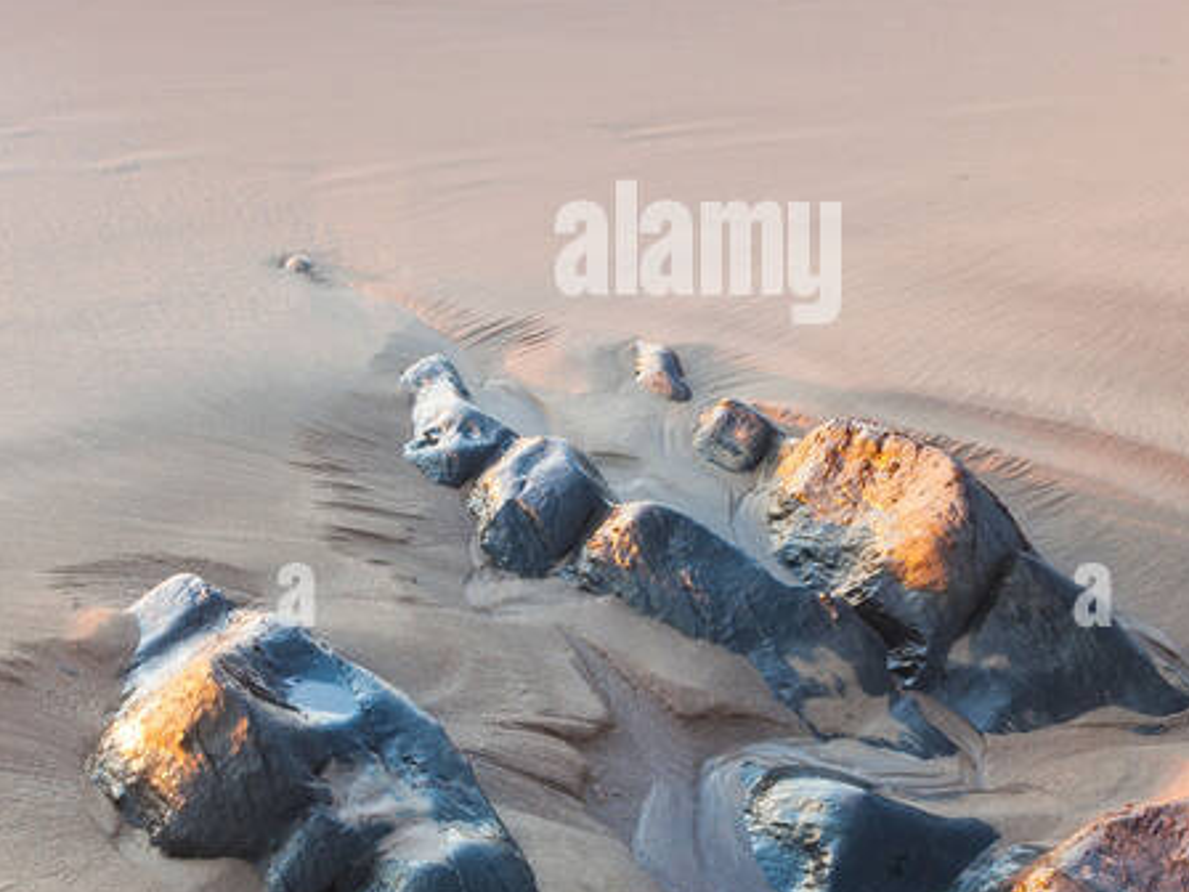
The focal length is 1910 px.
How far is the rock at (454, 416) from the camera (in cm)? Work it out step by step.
Endpoints: (402, 374), (487, 468)
Physical size ~ 27.6 cm
Size in pixels = sqrt((487 - 402)**2 + (468 - 374)**2) = 127 px
Depth = focal length * physical size / size in pixels = 1910 * 27.6 / 127 = 415.1 cm
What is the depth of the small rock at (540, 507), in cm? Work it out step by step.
Endpoints: (485, 557), (584, 457)
Physical size ~ 27.6 cm
Size in pixels = sqrt((584 - 485)**2 + (557 - 457)**2) = 141 px
Depth = focal length * physical size / size in pixels = 1910 * 27.6 / 141 = 373.9 cm
